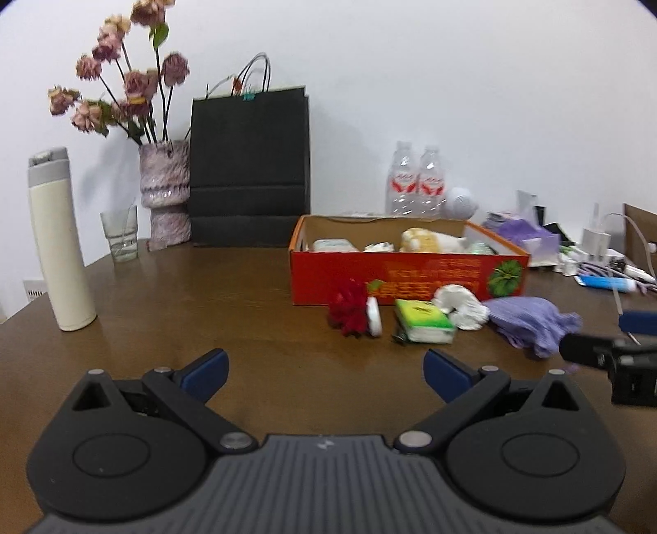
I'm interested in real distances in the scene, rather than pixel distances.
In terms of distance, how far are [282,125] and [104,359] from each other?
500 mm

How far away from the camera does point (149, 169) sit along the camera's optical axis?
55.9 centimetres

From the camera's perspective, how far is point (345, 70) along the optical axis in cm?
59.0

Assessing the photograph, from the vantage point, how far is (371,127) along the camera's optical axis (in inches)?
25.21

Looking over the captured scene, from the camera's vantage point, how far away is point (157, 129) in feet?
2.075

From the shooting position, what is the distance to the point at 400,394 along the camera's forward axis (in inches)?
9.15

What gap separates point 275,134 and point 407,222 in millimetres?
307

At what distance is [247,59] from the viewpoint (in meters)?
0.580

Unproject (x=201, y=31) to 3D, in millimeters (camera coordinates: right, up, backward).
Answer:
(-321, 619, -543)

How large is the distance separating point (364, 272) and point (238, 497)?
1.066ft

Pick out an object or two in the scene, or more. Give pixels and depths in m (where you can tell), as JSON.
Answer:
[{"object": "black paper bag", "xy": [250, 173], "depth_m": 0.576}, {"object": "cream flask", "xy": [59, 242]}, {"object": "glass", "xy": [120, 236]}, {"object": "green tissue pack", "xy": [425, 321], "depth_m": 0.298}, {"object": "open red cardboard box", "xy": [406, 281], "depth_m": 0.364}, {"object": "white round disc", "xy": [373, 315], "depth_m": 0.292}]

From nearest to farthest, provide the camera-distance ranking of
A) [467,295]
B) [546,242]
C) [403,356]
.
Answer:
[403,356] → [467,295] → [546,242]

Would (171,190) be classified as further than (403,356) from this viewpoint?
Yes

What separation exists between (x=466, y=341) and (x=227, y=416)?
0.807 ft

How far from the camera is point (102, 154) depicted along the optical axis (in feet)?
2.166

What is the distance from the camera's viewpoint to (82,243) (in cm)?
76.1

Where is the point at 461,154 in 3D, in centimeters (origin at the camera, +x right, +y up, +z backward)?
(32.6, 29.4, -65.1)

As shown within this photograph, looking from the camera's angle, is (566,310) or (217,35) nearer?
(566,310)
